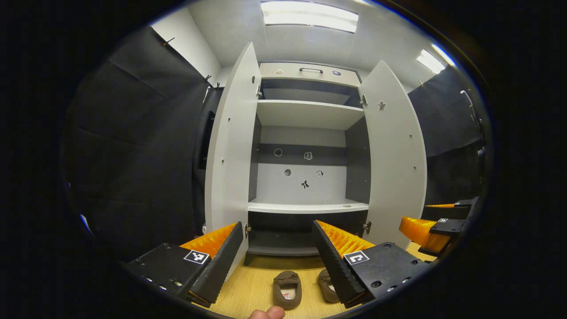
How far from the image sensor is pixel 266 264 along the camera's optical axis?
40.3cm

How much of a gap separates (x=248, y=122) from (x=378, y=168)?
1.616 ft

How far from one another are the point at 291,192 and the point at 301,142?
0.298 m

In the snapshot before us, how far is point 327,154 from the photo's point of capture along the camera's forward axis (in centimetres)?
73.8

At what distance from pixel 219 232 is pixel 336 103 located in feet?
2.876

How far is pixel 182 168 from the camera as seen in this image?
2.374 feet

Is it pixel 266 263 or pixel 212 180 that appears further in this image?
pixel 266 263

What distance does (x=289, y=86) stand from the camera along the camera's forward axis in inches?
24.71

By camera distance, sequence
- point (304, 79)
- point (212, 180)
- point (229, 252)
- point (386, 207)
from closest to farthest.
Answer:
point (229, 252), point (212, 180), point (386, 207), point (304, 79)

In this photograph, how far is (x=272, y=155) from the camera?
2.405ft

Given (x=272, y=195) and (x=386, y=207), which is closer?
(x=386, y=207)

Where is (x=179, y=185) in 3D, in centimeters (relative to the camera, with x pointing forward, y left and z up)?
(68.4, 62.2, -16.3)

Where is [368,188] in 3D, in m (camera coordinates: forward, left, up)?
(0.501, -0.361, -0.126)

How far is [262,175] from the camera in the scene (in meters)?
0.726

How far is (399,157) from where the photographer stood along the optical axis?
32.1cm

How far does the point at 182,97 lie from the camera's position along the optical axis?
2.174 feet

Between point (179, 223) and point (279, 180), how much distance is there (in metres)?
0.711

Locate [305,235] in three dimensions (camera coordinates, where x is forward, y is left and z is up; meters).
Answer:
(0.556, -0.108, -0.379)

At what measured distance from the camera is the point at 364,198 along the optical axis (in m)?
0.523

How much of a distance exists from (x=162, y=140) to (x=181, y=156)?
184 mm

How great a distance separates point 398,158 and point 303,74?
0.586 metres

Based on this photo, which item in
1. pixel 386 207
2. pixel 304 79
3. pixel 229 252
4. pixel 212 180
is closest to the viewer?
pixel 229 252

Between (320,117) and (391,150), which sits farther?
(320,117)
